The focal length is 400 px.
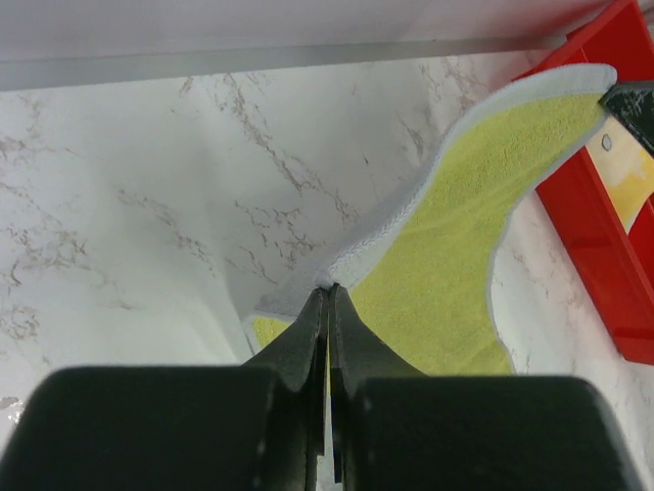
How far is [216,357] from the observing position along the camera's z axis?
0.907 ft

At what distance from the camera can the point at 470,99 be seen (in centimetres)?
45.3

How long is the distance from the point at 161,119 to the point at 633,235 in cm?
66.6

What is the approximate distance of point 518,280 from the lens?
458 mm

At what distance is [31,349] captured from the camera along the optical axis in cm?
22.5

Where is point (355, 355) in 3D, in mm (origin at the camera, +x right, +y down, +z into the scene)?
(5, 23, 87)

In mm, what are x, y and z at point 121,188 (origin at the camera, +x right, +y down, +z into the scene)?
(-138, -38, 258)

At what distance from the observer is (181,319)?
268mm

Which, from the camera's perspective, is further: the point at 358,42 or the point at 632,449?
the point at 632,449

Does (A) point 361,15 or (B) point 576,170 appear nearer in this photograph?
(A) point 361,15

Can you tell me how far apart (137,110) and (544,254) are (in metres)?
0.460

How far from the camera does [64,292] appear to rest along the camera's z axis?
0.236m

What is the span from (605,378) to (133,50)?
642 millimetres

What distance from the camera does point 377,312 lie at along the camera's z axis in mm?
349

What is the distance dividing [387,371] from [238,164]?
0.833ft

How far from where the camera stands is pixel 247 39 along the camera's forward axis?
0.307 m

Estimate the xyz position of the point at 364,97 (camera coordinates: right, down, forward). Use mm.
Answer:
(29, -139, 372)

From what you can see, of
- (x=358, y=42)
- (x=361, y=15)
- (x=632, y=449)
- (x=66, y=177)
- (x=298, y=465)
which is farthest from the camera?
(x=632, y=449)

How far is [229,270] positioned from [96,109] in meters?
0.135

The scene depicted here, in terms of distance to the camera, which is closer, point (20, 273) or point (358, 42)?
point (20, 273)

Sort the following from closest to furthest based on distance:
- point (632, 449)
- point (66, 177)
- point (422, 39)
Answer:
point (66, 177), point (422, 39), point (632, 449)

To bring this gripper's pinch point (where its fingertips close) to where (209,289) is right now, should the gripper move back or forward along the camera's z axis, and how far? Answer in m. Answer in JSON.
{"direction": "forward", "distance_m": 0.131}

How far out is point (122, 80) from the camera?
266 mm

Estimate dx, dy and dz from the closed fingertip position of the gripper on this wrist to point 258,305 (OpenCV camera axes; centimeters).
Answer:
(-5.1, 2.2, 13.2)

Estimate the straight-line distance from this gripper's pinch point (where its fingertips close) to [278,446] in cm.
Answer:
10.6

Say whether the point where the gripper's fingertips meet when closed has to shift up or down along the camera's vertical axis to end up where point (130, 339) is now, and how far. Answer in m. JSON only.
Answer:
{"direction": "down", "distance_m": 0.039}

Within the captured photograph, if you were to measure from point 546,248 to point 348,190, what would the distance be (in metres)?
0.292
